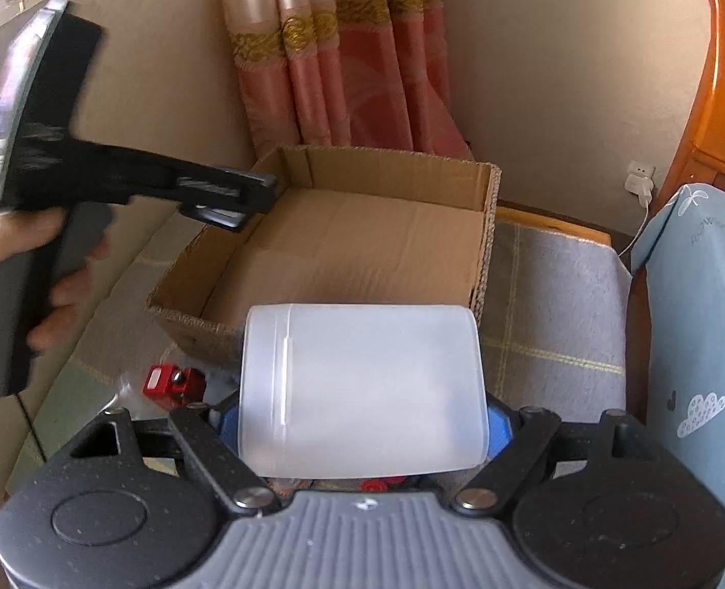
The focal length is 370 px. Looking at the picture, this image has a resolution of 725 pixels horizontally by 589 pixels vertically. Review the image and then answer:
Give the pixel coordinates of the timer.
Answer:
[217,216]

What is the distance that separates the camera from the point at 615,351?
0.292 m

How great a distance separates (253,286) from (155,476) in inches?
12.15

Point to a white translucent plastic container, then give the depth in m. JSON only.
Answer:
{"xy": [362, 389], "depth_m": 0.107}

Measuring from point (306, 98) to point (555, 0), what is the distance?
0.707 meters

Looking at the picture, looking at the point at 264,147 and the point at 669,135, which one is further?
the point at 669,135

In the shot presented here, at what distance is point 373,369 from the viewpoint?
0.110 metres

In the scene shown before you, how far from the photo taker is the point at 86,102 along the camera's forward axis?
0.301 meters

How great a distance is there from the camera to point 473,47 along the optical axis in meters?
0.803

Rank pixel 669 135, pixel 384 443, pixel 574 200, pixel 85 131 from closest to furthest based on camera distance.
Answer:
pixel 384 443, pixel 85 131, pixel 669 135, pixel 574 200

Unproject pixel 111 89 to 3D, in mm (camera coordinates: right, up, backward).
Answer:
(-297, 243, -325)

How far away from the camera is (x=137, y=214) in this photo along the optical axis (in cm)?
42.6

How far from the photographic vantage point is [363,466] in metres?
0.099

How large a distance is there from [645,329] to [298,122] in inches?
35.44

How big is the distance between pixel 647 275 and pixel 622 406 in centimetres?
75.9

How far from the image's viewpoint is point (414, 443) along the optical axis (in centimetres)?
10.2

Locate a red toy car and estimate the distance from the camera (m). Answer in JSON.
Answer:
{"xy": [174, 384], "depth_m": 0.264}

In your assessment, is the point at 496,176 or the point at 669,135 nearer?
the point at 496,176

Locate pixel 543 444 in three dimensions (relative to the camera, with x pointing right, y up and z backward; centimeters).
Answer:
(4.0, -3.3, -7.2)

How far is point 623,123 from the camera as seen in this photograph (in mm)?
783
